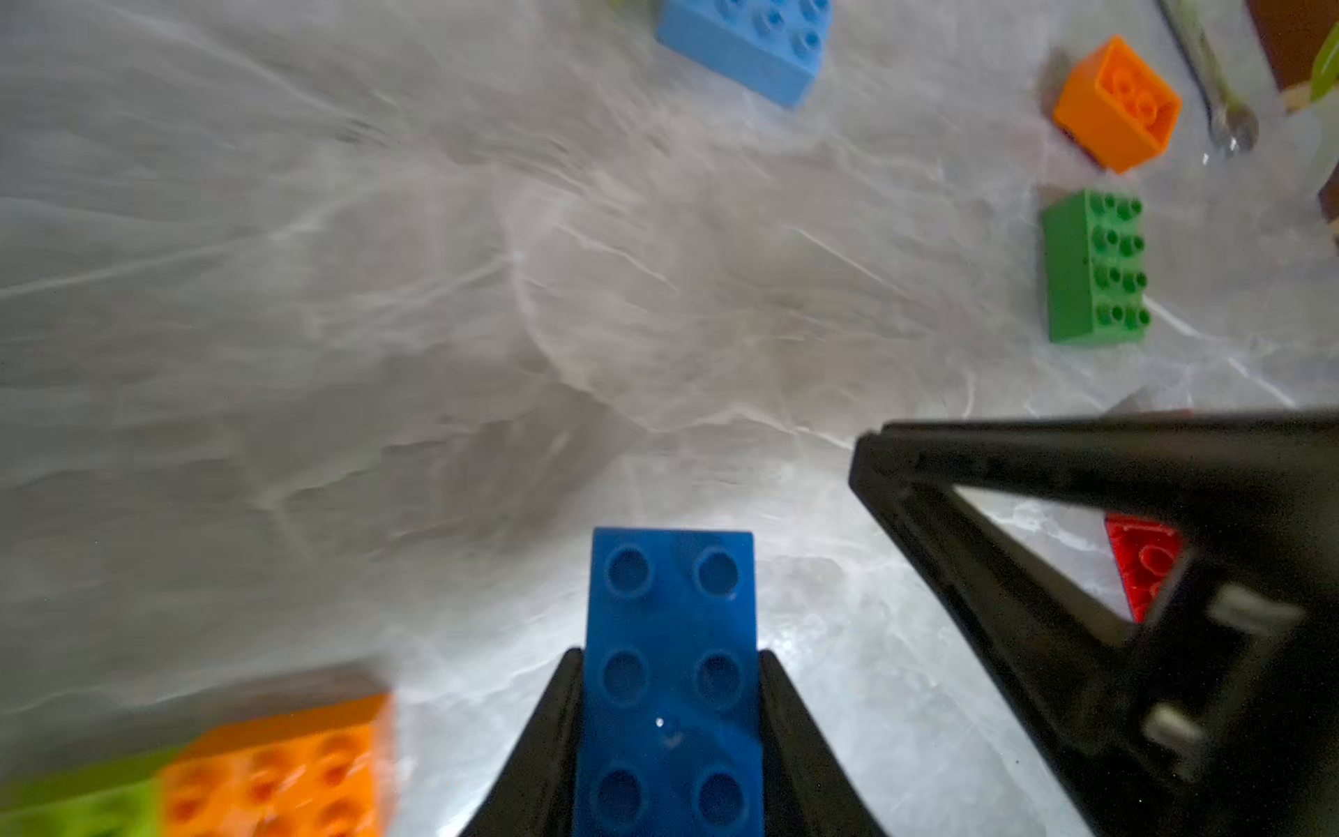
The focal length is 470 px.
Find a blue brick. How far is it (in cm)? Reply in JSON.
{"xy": [671, 748], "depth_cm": 7.8}
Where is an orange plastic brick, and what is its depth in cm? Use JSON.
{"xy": [1118, 109], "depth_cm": 22.0}
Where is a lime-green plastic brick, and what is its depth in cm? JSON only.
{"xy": [1090, 224], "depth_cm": 21.3}
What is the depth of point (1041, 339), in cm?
22.5
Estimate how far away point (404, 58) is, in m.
0.164
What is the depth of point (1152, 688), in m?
0.072
